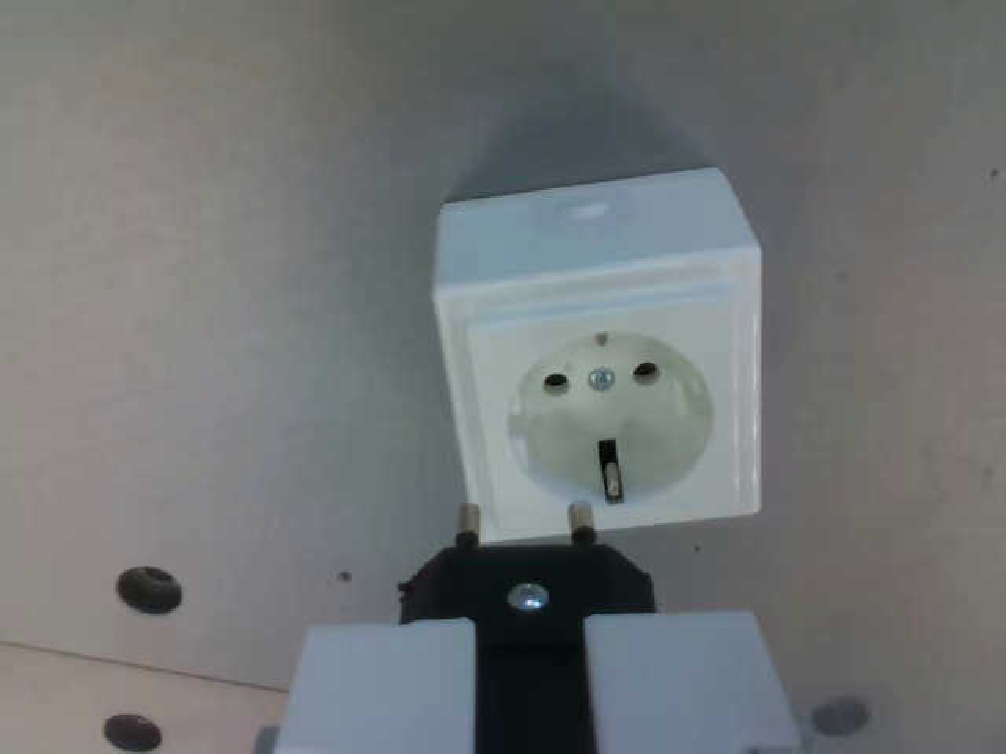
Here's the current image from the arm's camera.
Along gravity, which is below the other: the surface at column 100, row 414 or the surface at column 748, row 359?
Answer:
The surface at column 100, row 414.
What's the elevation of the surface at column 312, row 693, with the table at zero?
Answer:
Approx. 13.7 cm.
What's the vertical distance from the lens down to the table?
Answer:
Approx. 21.0 cm.
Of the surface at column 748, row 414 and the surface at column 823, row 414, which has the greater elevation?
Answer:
The surface at column 748, row 414.
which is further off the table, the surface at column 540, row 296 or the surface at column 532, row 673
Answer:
The surface at column 532, row 673.
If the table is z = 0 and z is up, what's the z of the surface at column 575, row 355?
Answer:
Approx. 3.4 cm.
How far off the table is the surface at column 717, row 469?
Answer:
Approx. 4.8 cm.
